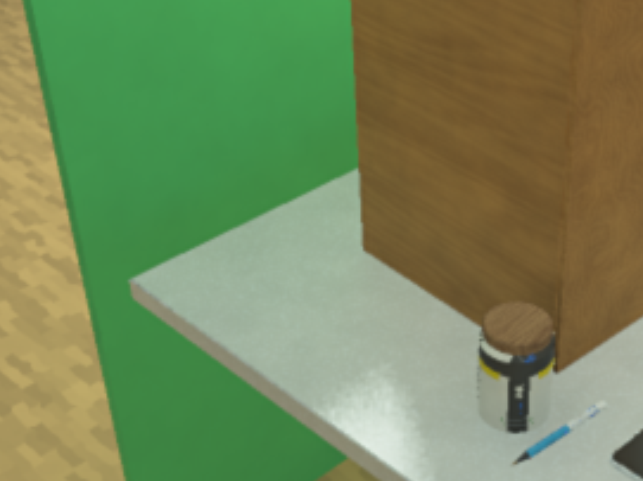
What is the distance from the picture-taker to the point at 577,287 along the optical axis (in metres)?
1.144

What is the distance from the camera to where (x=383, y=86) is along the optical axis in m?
1.236

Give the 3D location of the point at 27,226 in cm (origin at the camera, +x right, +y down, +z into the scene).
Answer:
(-63.2, -3.2, 262.9)

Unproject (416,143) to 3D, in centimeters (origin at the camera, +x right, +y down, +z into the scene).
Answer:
(10.1, -10.4, 122.7)

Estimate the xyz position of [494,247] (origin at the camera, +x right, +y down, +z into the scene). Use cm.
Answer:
(17.9, 0.8, 118.6)

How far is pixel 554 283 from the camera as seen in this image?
3.706 ft

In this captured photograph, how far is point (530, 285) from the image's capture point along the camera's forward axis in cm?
116.2

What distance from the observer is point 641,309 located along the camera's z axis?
124.8 cm

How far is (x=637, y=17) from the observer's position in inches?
39.98

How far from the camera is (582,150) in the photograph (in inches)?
41.30

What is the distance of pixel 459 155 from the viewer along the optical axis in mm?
1175

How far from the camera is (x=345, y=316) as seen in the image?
1296mm
